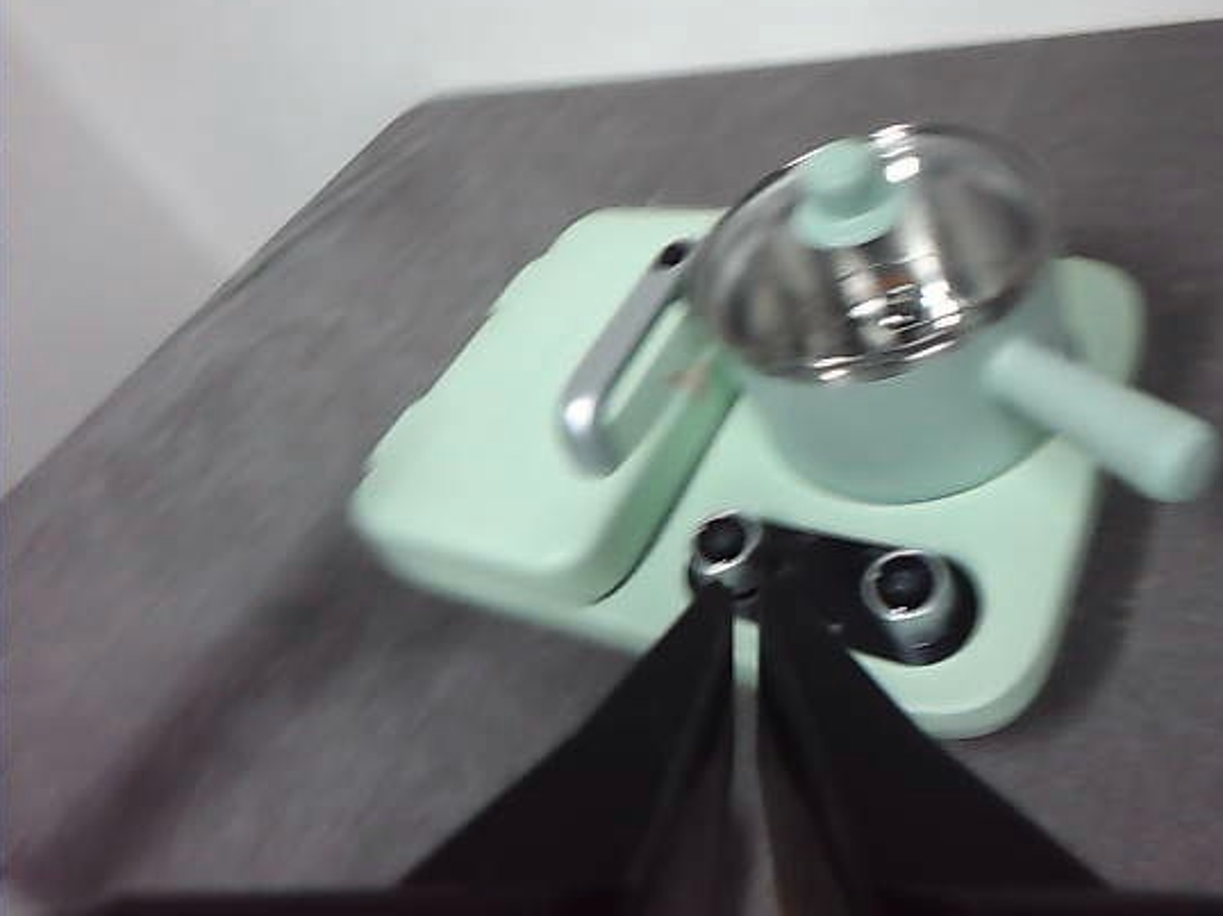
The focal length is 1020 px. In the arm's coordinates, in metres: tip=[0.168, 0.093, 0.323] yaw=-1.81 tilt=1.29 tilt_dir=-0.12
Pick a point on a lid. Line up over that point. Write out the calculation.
Lid: pixel (896, 239)
Where the gripper would land: below the image
Gap right in the image ~ 0.013 m
Gap up in the image ~ 0.294 m
Image right, in the arm's axes = (cos(yaw), sin(yaw)) = (cos(-1.81), sin(-1.81)) = (-0.237, -0.972)
Image up, in the arm's axes = (-sin(yaw), cos(yaw)) = (0.972, -0.237)
Move = gap right * image right + gap up * image up = 0.013 * (-0.237, -0.972) + 0.294 * (0.972, -0.237) = (0.283, -0.082) m
Target = tip + move = (0.168, 0.093) + (0.283, -0.082) = (0.451, 0.011) m
Length of the move = sqrt(0.283**2 + (-0.082)**2) = 0.295 m
Lined up before moving (within 0.02 m)? 0.295 >= 0.02, so no
